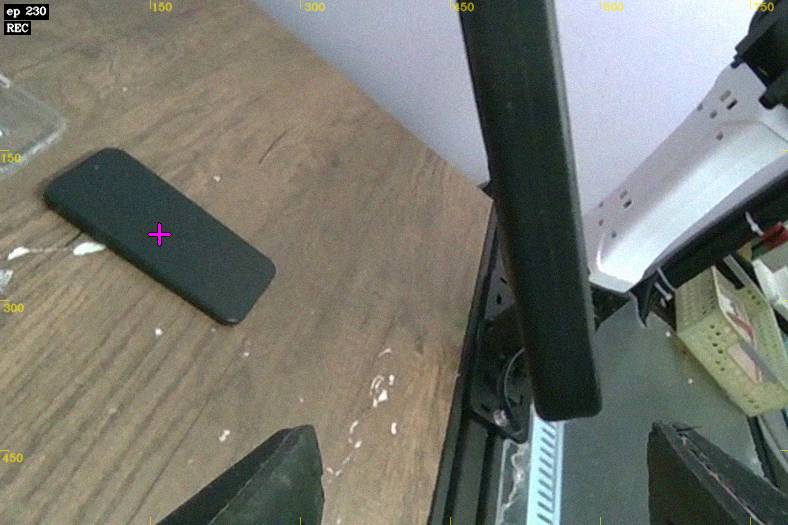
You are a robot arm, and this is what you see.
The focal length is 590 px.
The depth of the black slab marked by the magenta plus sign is 0.403m.
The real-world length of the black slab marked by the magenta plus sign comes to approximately 0.150m.
